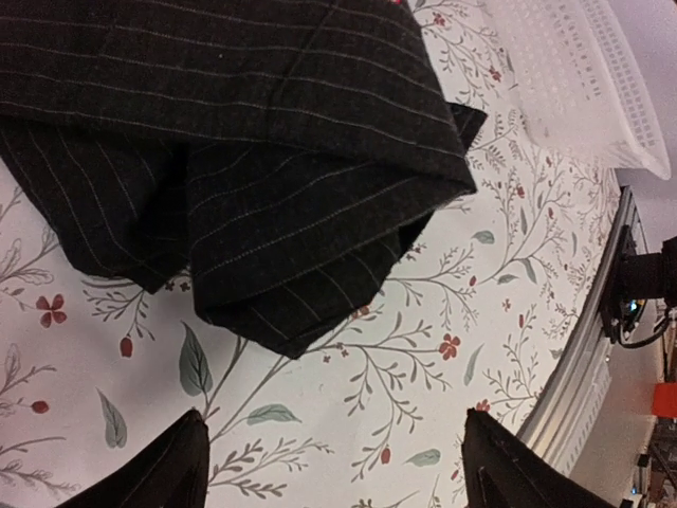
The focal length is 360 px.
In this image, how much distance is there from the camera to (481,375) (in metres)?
0.227

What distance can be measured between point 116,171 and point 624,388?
63.2cm

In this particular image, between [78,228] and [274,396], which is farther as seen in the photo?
[274,396]

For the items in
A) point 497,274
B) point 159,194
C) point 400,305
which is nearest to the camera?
point 159,194

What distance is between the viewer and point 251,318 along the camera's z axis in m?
0.101

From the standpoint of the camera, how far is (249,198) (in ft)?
0.331

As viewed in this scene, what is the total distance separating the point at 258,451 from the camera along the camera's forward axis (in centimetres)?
14.9

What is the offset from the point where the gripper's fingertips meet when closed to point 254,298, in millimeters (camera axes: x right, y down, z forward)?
(-23, -38, 6)

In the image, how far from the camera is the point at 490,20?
311mm

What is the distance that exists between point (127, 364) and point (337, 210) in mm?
108

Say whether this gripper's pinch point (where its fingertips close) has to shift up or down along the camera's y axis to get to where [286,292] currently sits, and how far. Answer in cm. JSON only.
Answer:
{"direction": "up", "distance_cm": 3.9}

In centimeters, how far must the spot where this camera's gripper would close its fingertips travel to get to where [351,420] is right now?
8.9

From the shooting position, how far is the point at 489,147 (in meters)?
0.261

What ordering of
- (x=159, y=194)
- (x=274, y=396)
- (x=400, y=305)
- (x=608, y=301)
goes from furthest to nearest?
(x=608, y=301), (x=400, y=305), (x=274, y=396), (x=159, y=194)

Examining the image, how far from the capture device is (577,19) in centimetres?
21.6

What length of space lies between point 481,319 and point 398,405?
88 mm

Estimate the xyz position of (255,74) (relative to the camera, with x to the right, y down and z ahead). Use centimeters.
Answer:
(-2.4, -5.2, 9.7)

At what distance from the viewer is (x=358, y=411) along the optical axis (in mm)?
176

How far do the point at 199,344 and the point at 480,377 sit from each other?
0.185 meters

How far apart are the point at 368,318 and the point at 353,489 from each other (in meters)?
0.098

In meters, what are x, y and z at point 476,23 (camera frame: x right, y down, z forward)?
(0.140, -0.224, 0.292)

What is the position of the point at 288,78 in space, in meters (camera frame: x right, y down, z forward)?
(-0.014, -0.050, 0.098)

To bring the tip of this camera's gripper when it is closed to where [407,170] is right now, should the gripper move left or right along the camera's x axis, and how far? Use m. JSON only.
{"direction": "right", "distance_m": 0.021}

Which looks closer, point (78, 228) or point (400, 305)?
point (78, 228)

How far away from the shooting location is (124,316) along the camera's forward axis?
129 millimetres

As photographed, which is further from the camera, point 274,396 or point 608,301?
point 608,301

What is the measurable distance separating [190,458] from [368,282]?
0.077 metres
